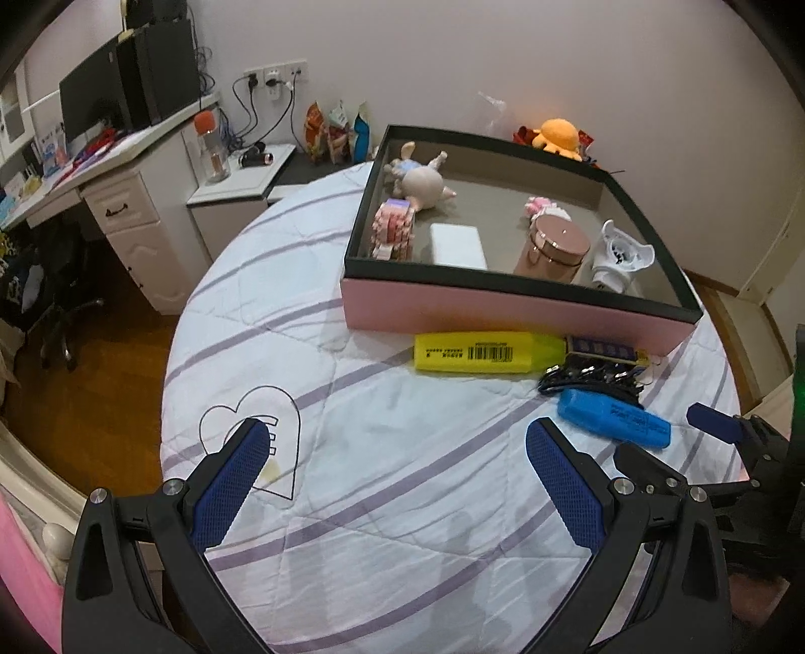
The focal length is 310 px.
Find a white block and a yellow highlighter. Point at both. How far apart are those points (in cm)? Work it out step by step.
White block: pixel (457, 245), depth ≈ 22.0 cm
Yellow highlighter: pixel (486, 352), depth ≈ 18.4 cm
Gap in the image plane ≈ 7.7 cm
Depth gap = 22.0 − 18.4 = 3.6 cm
Straight-line distance = √(gap in the image plane² + depth gap²) = √(7.7² + 3.6²) = 8.5 cm
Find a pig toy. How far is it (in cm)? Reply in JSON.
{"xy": [423, 181], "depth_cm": 25.3}
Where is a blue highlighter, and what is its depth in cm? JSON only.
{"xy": [614, 418], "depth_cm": 16.0}
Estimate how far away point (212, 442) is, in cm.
15.0
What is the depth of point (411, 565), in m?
0.122
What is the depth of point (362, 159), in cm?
96.0
